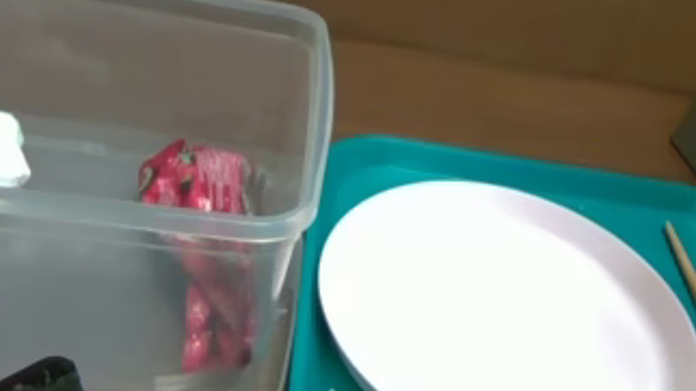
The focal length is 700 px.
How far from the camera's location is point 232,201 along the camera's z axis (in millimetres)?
335

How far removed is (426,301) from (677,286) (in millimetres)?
162

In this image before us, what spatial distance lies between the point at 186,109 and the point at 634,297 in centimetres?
26.0

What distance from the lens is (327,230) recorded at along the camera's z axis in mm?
382

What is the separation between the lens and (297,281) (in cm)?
33.1

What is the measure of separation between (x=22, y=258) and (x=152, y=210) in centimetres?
4.8

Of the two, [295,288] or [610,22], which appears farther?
[610,22]

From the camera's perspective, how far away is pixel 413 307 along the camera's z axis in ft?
1.12

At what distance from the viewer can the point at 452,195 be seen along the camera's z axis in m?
0.40

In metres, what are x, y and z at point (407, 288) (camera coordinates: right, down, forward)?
(0.030, 0.046, 0.350)

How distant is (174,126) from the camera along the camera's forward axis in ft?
1.31

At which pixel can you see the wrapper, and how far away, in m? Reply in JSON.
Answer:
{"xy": [219, 182], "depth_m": 0.341}

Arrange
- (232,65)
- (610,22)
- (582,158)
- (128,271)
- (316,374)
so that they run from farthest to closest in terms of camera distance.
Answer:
(610,22)
(582,158)
(232,65)
(316,374)
(128,271)

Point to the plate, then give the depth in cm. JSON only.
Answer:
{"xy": [511, 320], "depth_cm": 34.5}

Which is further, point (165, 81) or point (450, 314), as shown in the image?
point (165, 81)

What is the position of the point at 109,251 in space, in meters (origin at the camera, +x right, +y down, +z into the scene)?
(-0.073, 0.017, 0.228)

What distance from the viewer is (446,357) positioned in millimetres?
319

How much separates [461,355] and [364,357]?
4.8 cm

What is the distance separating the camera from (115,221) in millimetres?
213
